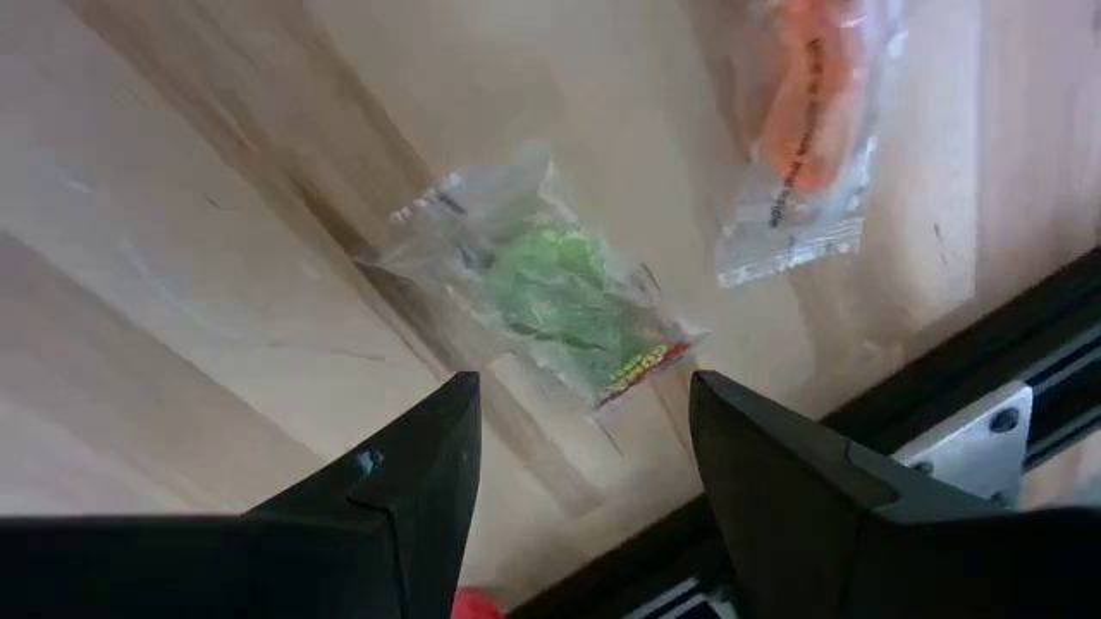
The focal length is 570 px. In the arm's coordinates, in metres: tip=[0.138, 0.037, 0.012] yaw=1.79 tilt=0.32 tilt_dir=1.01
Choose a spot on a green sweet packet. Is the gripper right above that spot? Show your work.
Green sweet packet: at (559, 293)
Spot straight below the gripper: (568, 322)
Gap right in the image ≈ -0.002 m
Gap up in the image ≈ 0.008 m
Image right, in the arm's axes = (cos(yaw), sin(yaw)) = (cos(1.79), sin(1.79)) = (-0.217, 0.976)
Image up, in the arm's axes = (-sin(yaw), cos(yaw)) = (-0.976, -0.217)
Move = gap right · image right + gap up · image up = -0.002 · (-0.217, 0.976) + 0.008 · (-0.976, -0.217) = (-0.007, -0.004) m
Goal = tip + move = (0.138, 0.037) + (-0.007, -0.004) = (0.131, 0.033) m
Distance to move = √((-0.007)² + (-0.004)²) = 0.008 m
Lined up (within 0.02 m)? 0.008 < 0.02, so yes
